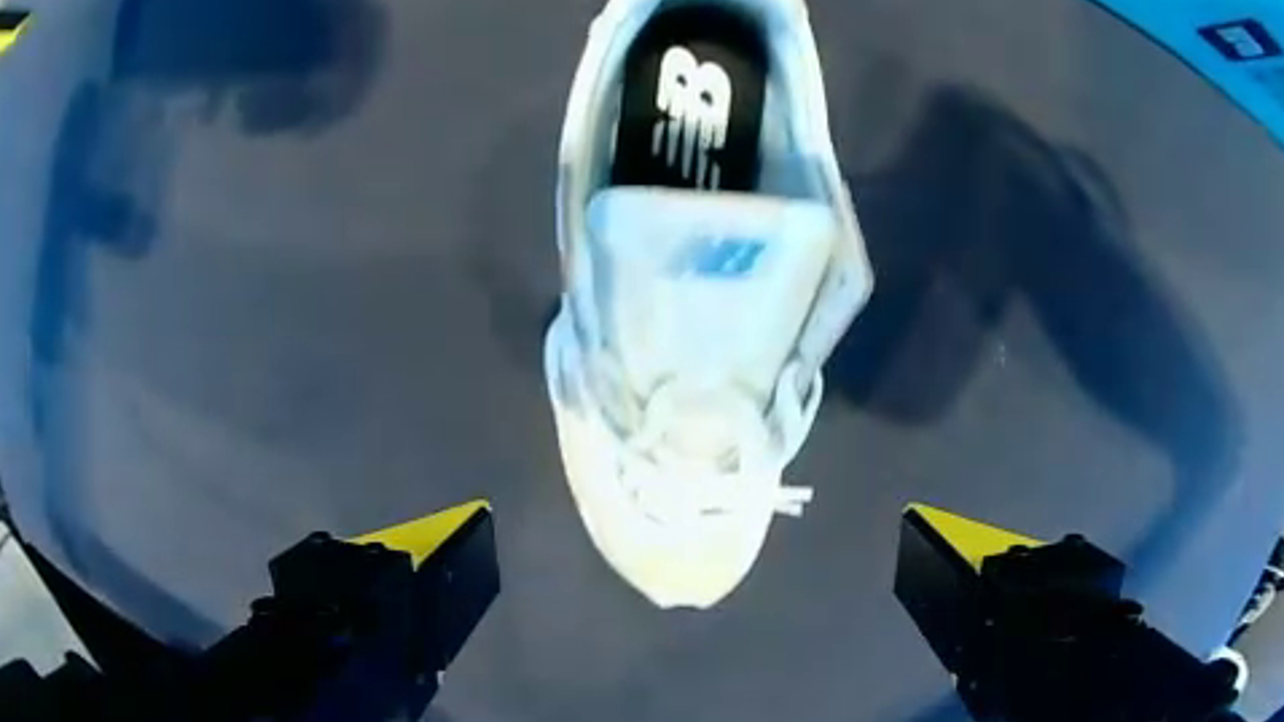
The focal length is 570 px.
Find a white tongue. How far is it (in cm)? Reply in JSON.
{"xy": [705, 277], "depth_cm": 15.6}
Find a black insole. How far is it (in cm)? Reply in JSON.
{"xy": [664, 151], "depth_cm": 21.3}
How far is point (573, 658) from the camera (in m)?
0.31
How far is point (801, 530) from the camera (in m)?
0.30
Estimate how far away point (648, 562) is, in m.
0.23
